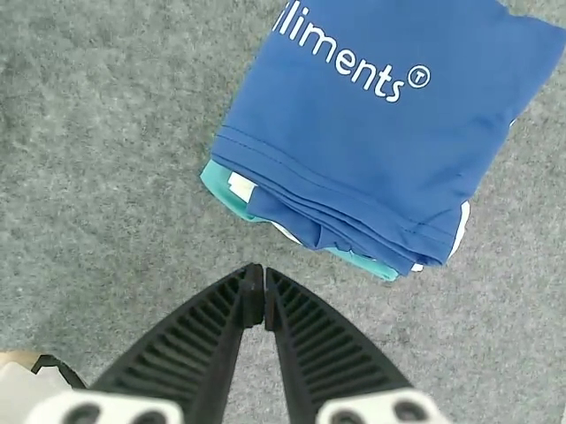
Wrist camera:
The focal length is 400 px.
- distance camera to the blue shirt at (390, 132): 23.0 cm
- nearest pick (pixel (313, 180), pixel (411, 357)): pixel (313, 180)
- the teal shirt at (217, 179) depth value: 24.4 cm
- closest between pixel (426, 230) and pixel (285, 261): pixel (426, 230)
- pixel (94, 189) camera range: 24.6 cm
